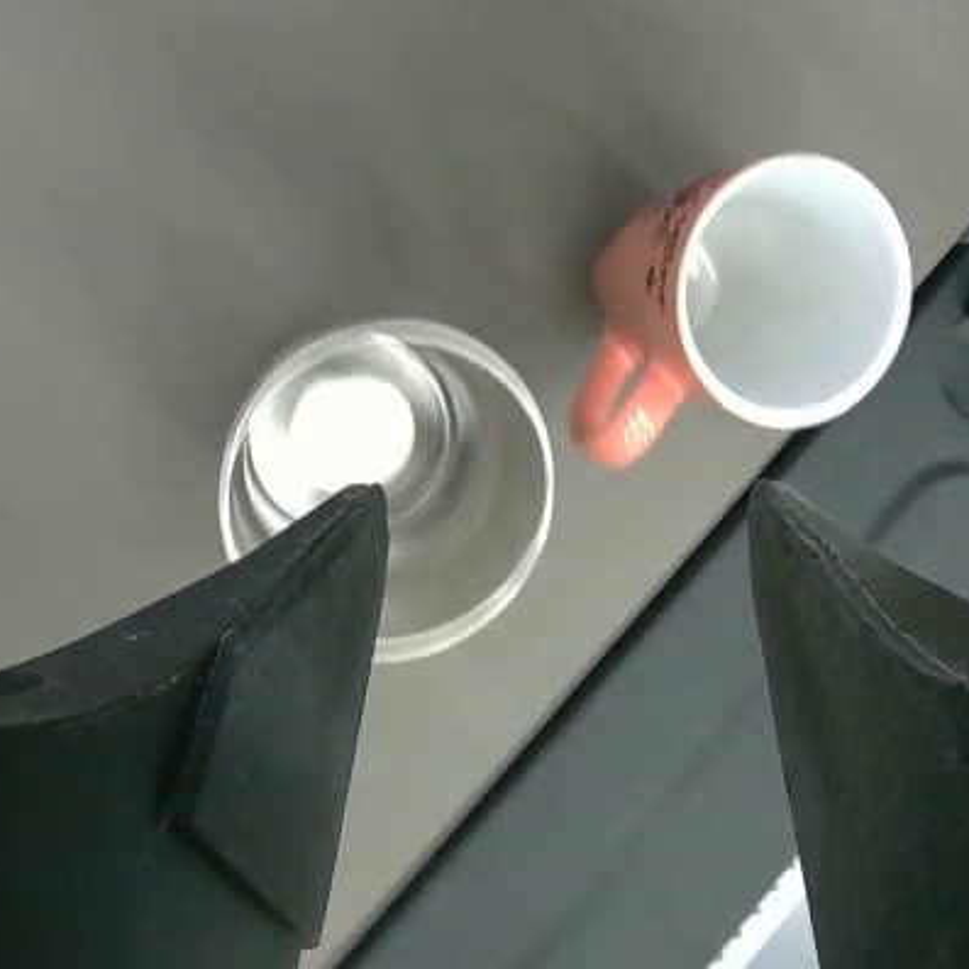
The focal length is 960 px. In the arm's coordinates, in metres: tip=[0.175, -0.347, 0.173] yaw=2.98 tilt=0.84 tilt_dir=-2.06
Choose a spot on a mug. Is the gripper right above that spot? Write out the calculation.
Mug: at (755, 291)
Where the gripper would land: (406, 407)
Error right in the picture ≈ 0.107 m
Error up in the picture ≈ 0.036 m
Picture right, in the arm's axes = (cos(yaw), sin(yaw)) = (cos(2.98), sin(2.98)) = (-0.987, 0.161)
Picture up, in the arm's axes = (-sin(yaw), cos(yaw)) = (-0.161, -0.987)
Move = error right × picture right + error up × picture up = 0.107 × (-0.987, 0.161) + 0.036 × (-0.161, -0.987) = (-0.111, -0.018) m
New position = tip + move = (0.175, -0.347) + (-0.111, -0.018) = (0.064, -0.365) m
Length of the move = √((-0.111)² + (-0.018)²) = 0.112 m
Lined up (within 0.02 m)? 0.112 ≥ 0.02, so no
